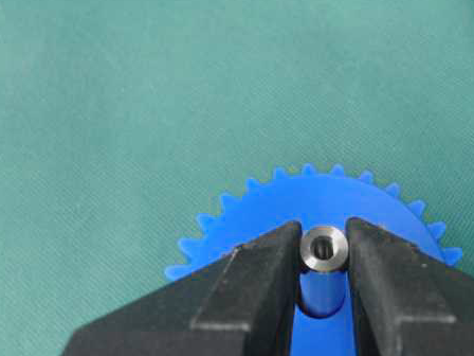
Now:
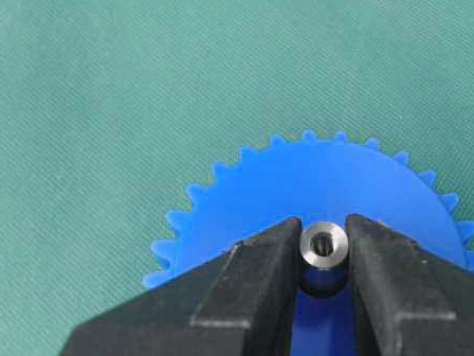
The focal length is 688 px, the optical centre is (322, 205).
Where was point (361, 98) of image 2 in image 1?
[357, 131]
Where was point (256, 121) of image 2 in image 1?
[261, 153]
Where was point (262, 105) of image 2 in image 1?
[266, 138]
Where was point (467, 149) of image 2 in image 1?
[455, 179]
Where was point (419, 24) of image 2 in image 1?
[412, 63]
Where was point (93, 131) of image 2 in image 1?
[110, 163]
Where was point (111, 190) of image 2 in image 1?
[127, 217]
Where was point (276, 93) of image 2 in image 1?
[279, 127]
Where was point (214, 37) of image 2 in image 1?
[221, 75]
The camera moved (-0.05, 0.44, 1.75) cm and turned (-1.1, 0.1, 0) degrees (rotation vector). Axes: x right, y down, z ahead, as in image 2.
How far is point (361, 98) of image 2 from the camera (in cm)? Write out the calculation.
Match in image 1: (357, 131)
Lens distortion: small
With the camera's turn undone = (357, 131) rotated by (1.1, -0.1, 0) degrees = (356, 118)
Disparity in y = 118 - 98 = 20 px
Pixels from centre = 118 - 205 = -87 px
Depth = (focal length * move down - pixels from centre * move ahead) / disparity = (688 * 0.44 - (-87) * 1.75) / 20 = (302.72 - (-152.25)) / 20 = 454.97 / 20 = 22.7 cm
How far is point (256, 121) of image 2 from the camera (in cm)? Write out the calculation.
Match in image 1: (261, 153)
Lens distortion: small
With the camera's turn undone = (261, 153) rotated by (1.1, -0.1, 0) degrees = (260, 140)
Disparity in y = 140 - 121 = 19 px
Pixels from centre = 140 - 205 = -65 px
Depth = (focal length * move down - pixels from centre * move ahead) / disparity = (688 * 0.44 - (-65) * 1.75) / 19 = (302.72 - (-113.75)) / 19 = 416.47 / 19 = 21.9 cm
